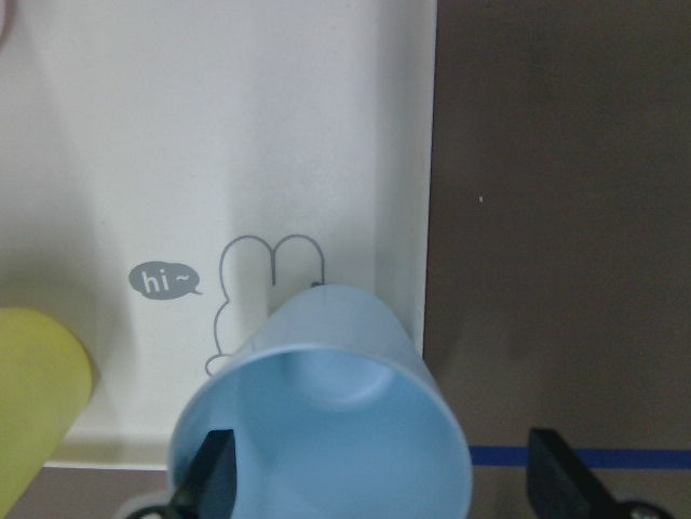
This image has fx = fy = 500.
Query: Could you estimate how far the pale blue cup near (324, 422) is from the camera?
[A] 41.9 cm [B] 19.7 cm [C] 9.3 cm
Result: [B] 19.7 cm
Query: Taking depth into account, what's the distance between the pale blue cup near (324, 422) and pixel (627, 61)?
[A] 33.2 cm [B] 17.5 cm
Result: [B] 17.5 cm
Query: Pixel (270, 234) — depth?
[A] 19.7 cm [B] 9.8 cm
Result: [A] 19.7 cm
Query: Quick one: pixel (90, 443) or pixel (627, 61), which is farther out from the camera?
[A] pixel (627, 61) [B] pixel (90, 443)
Result: [B] pixel (90, 443)
Query: Let me check the distance from pixel (270, 234) to pixel (110, 341).
[A] 26.8 cm [B] 14.9 cm [C] 4.6 cm [D] 8.3 cm
Result: [D] 8.3 cm
Query: Is pixel (110, 341) less than 10 cm out from the lens?
[A] Yes [B] No
Result: [B] No
Query: Range to pixel (235, 142)?
[A] 31.2 cm [B] 51.7 cm [C] 18.8 cm
Result: [C] 18.8 cm
